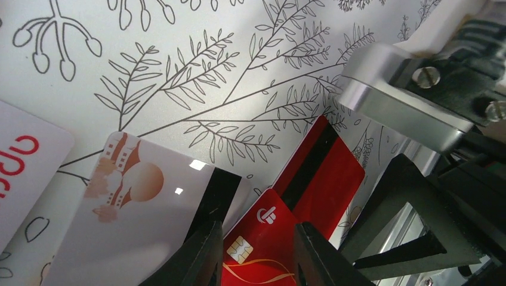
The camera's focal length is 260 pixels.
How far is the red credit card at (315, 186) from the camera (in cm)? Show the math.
True size ≈ 4.5 cm
Opposite edges: (296, 218), (344, 143)
Apparent size = √((344 − 296)² + (218 − 143)²) = 89 px
Distance from the camera = focal length × true size ÷ apparent size = 260 × 4.5 ÷ 89 = 13.1 cm
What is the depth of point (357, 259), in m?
0.151
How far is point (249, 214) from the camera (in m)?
0.106
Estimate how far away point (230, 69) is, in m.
0.092
